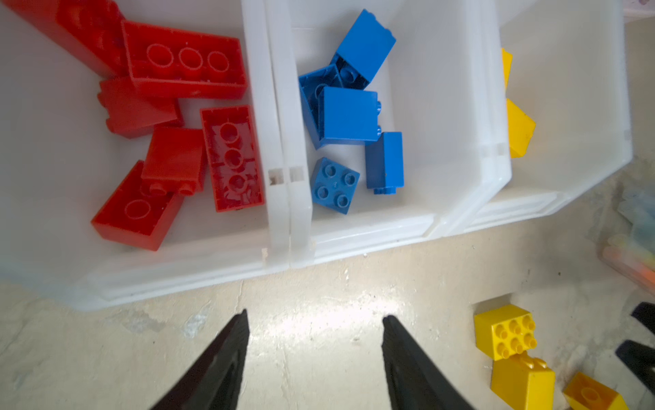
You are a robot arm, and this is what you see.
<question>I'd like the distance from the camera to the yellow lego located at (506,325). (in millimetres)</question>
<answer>212 mm.</answer>
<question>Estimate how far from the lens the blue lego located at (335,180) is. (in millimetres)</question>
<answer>173 mm.</answer>
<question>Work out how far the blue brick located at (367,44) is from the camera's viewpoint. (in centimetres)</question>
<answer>16.3 cm.</answer>
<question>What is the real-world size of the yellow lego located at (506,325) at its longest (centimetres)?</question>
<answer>5.4 cm.</answer>
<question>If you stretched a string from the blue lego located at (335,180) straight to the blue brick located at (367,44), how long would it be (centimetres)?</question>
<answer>9.2 cm.</answer>
